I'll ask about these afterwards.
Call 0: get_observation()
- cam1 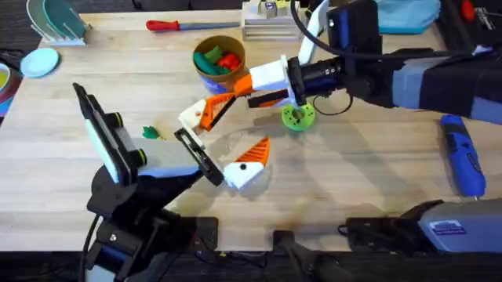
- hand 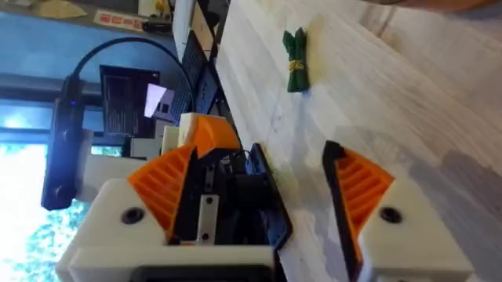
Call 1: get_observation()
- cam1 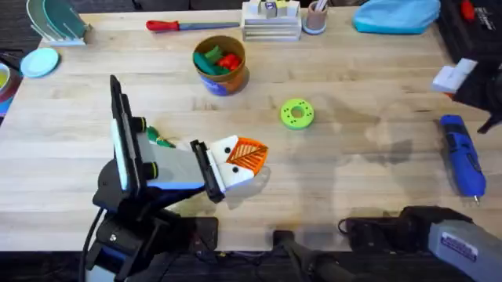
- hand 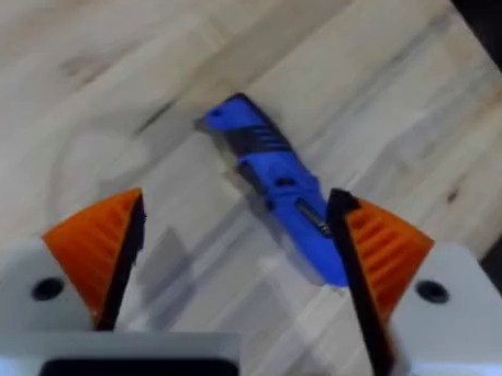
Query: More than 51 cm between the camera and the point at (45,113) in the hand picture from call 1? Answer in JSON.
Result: {"estimate": false}
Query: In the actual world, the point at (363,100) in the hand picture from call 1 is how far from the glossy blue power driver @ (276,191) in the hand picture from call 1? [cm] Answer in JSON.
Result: {"estimate_cm": 15}
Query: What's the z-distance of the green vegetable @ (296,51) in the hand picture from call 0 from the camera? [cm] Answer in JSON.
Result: {"estimate_cm": 43}
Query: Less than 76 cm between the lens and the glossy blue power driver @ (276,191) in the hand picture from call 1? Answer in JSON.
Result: {"estimate": true}
